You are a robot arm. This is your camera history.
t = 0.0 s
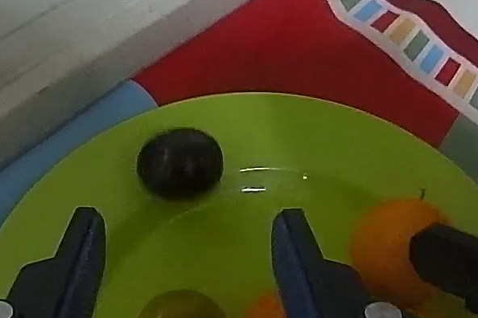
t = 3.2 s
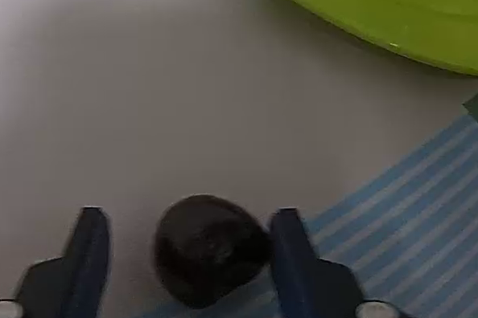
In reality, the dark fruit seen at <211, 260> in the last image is 2.7 cm wide.
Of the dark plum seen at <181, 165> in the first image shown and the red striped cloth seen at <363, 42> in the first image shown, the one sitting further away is the red striped cloth.
